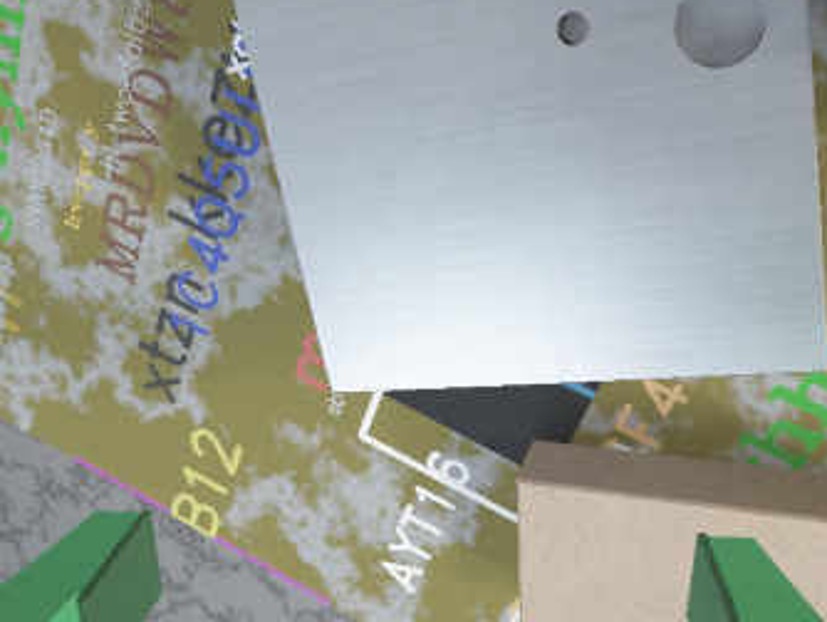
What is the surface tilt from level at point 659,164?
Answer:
0 deg.
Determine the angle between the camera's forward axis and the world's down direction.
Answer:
30 deg.
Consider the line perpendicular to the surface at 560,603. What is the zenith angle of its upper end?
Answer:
0 deg.
